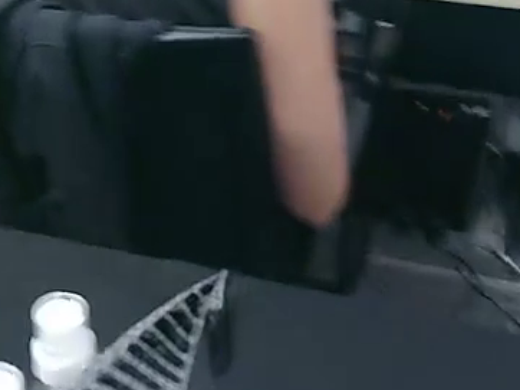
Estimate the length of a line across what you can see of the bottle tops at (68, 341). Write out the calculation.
Physical size ≈ 2.6 cm
Endpoints: (30, 341), (96, 341)
Size in pixels = 96 - 30 = 66 px
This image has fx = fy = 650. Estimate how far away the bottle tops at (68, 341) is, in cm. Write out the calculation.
Distance from the camera = focal length * physical size / size in pixels = 650 * 2.6 / 66 = 25.6 cm
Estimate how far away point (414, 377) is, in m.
0.400
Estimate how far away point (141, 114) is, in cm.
59.2
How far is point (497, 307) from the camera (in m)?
1.459
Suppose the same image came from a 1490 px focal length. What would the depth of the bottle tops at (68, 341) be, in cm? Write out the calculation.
Distance from the camera = focal length * physical size / size in pixels = 1490 * 2.6 / 66 = 58.7 cm
